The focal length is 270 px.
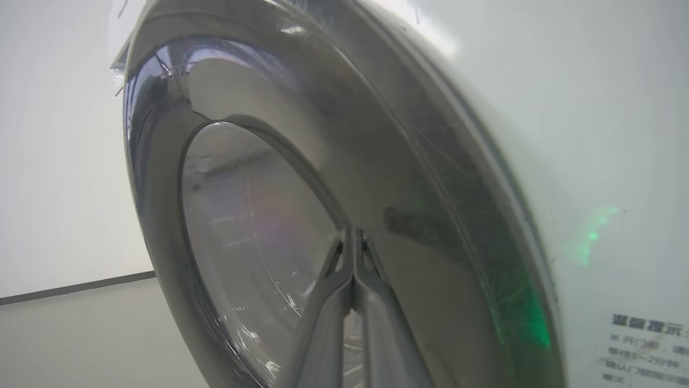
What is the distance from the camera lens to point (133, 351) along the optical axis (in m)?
0.82

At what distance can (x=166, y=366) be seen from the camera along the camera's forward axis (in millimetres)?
740

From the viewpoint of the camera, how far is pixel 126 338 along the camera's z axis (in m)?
0.88
